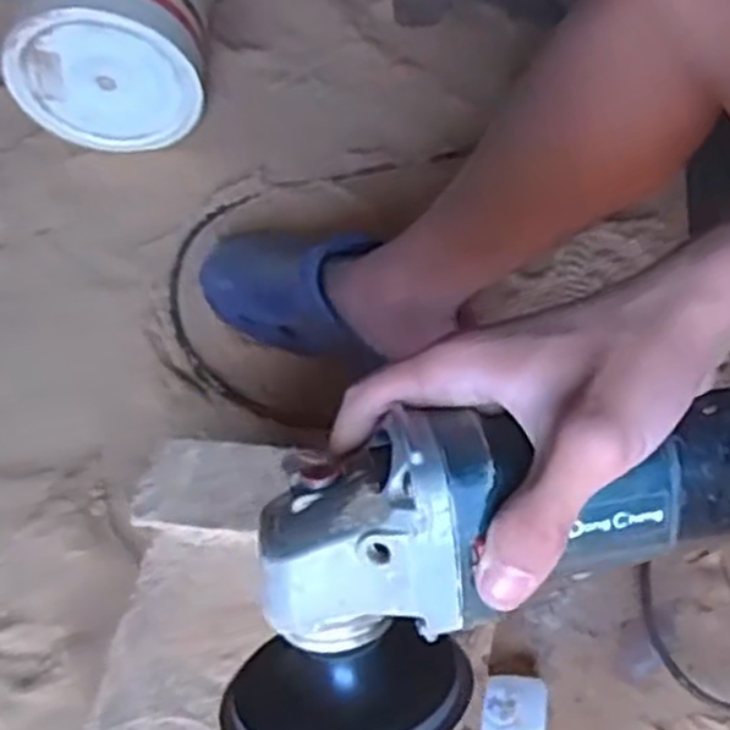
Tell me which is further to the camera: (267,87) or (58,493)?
(267,87)

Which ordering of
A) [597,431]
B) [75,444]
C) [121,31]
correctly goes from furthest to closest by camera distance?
[121,31] → [75,444] → [597,431]

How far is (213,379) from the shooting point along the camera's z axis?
85.2cm

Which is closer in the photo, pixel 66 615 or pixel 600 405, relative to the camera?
pixel 600 405

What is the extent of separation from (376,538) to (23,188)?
0.785 metres

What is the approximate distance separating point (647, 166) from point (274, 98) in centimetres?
61.1

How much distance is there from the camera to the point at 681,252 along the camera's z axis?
320 millimetres

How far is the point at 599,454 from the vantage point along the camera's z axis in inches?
11.26

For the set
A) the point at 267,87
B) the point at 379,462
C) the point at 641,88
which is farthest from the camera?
the point at 267,87

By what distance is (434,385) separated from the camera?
33.5 cm

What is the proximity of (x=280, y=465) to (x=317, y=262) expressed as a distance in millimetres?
233

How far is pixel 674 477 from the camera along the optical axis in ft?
1.047

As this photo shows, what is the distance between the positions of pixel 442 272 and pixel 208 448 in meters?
0.223

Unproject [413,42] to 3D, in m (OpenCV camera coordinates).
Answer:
(0.063, -0.381, 1.107)

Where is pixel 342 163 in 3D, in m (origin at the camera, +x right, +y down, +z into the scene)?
(-0.018, -0.209, 0.983)

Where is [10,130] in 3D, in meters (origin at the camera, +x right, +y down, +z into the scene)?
(-0.359, -0.242, 1.036)

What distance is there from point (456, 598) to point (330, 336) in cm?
49.5

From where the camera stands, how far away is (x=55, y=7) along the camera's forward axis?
0.890 meters

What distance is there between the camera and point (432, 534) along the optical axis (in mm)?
302

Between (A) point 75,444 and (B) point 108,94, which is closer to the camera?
(A) point 75,444

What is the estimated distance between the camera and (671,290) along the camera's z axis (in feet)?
1.014

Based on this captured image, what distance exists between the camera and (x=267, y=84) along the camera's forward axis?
1.074 m

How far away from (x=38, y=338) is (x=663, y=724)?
0.631m
